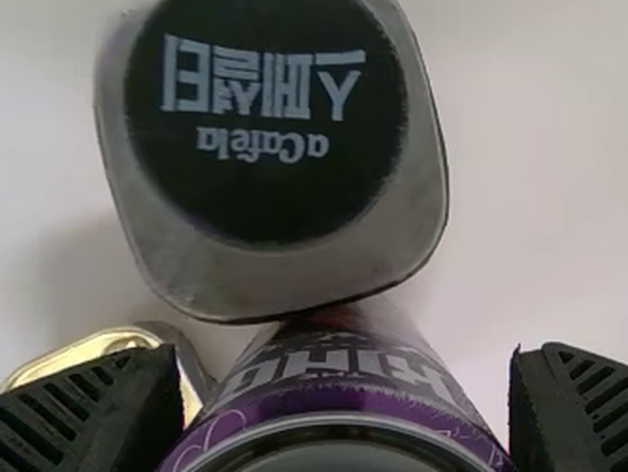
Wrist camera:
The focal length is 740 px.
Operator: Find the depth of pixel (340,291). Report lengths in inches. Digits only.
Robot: 5.5
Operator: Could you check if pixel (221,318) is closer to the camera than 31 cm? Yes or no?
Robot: yes
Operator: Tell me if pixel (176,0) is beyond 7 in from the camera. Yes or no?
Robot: no
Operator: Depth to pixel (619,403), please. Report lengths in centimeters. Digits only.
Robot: 9.4
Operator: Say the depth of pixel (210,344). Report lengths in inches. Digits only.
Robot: 10.5
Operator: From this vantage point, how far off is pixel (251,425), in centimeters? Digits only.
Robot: 9.1
